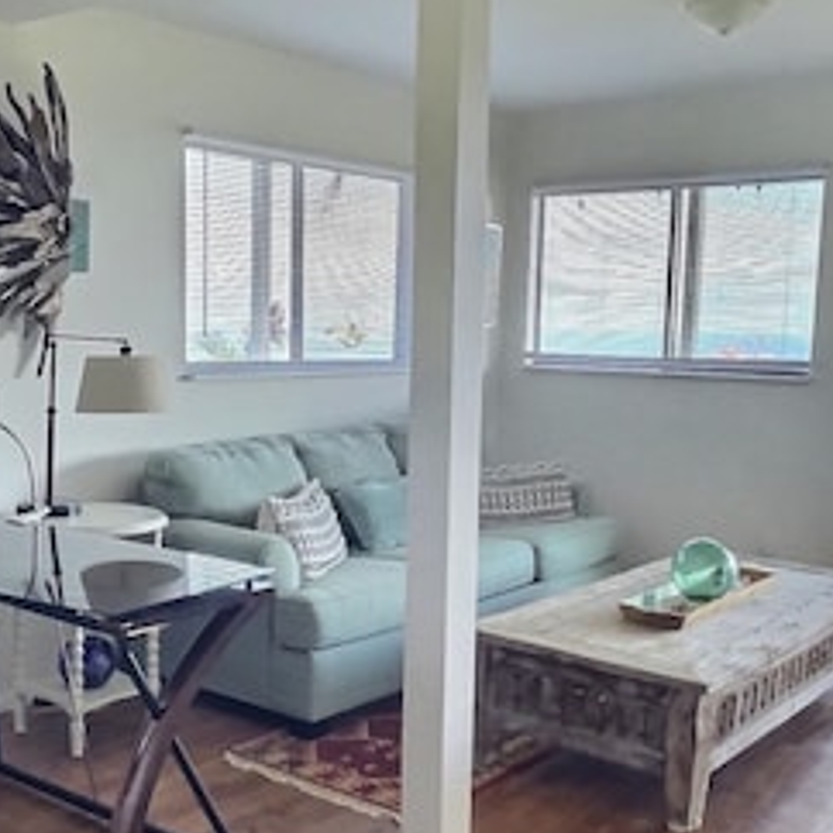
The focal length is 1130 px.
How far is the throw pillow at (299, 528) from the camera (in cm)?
390.6
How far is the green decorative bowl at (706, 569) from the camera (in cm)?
370.7
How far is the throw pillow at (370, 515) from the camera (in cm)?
430.9
